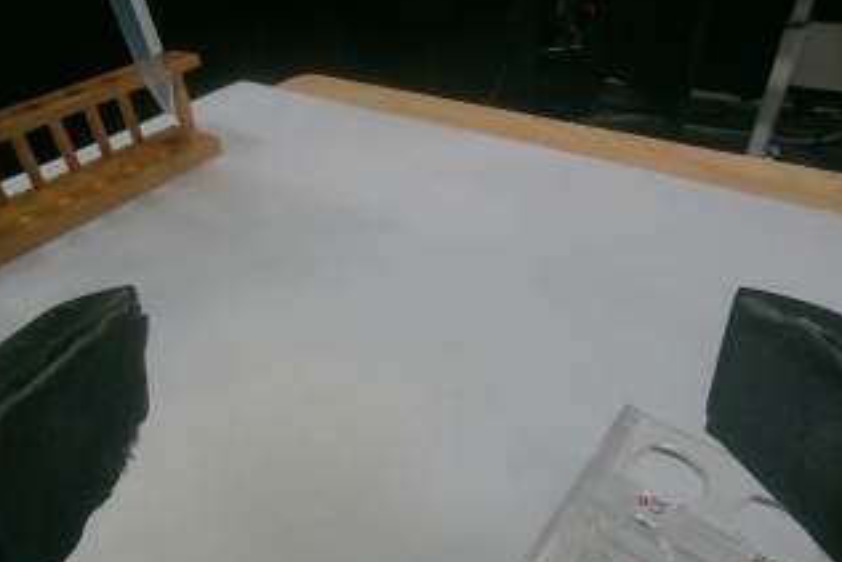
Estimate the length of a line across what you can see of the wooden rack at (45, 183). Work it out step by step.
Physical span ≈ 9.0 cm
Opposite edges: (18, 104), (63, 233)
Span in the image = √((63 − 18)² + (233 − 104)²) = 137 px
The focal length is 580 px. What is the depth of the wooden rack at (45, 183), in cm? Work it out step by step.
Depth = focal length × physical span ÷ span in the image = 580 × 9.0 ÷ 137 = 38.1 cm
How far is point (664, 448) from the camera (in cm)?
15.2
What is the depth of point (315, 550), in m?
0.213
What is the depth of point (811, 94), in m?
1.751
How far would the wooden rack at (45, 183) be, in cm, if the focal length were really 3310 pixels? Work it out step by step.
Depth = focal length × physical span ÷ span in the image = 3310 × 9.0 ÷ 137 = 217.4 cm
